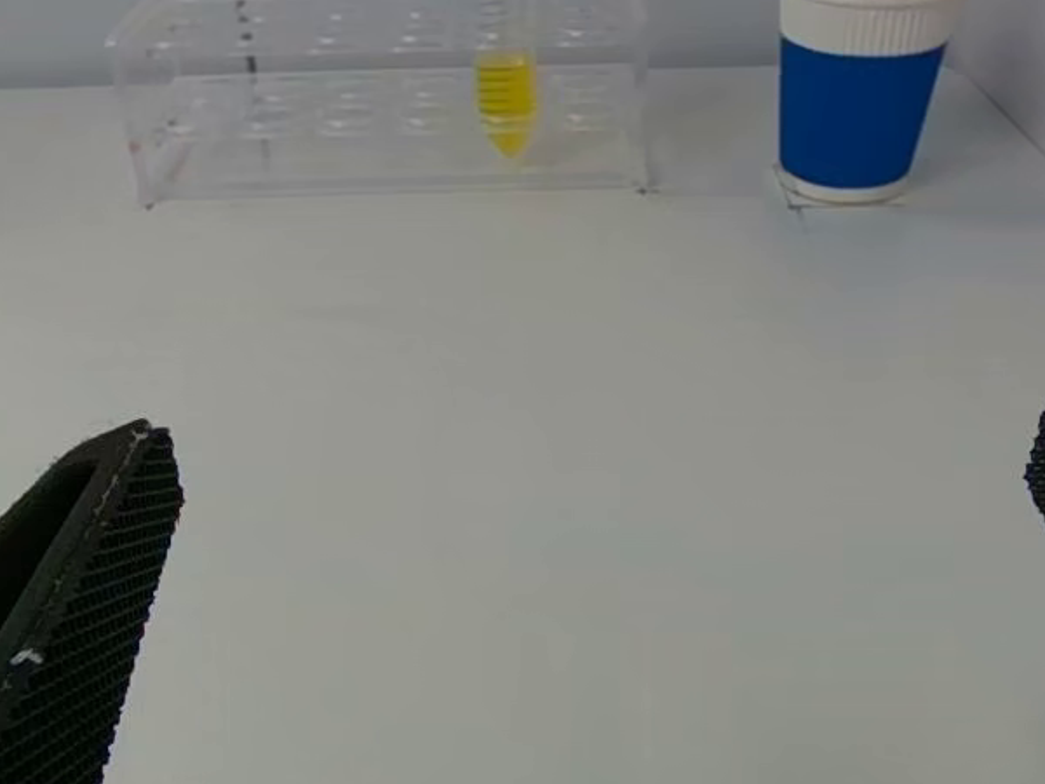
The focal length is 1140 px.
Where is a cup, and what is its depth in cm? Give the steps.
Pixel: (861, 46)
Edge pixels: (781, 77), (936, 77)
Apparent size = 936 - 781 = 155 px
True size: about 6.3 cm
Depth = focal length * true size / apparent size = 1140 * 6.3 / 155 = 46.3 cm
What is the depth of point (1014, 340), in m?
0.41
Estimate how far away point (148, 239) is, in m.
0.49
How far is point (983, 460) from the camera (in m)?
0.35
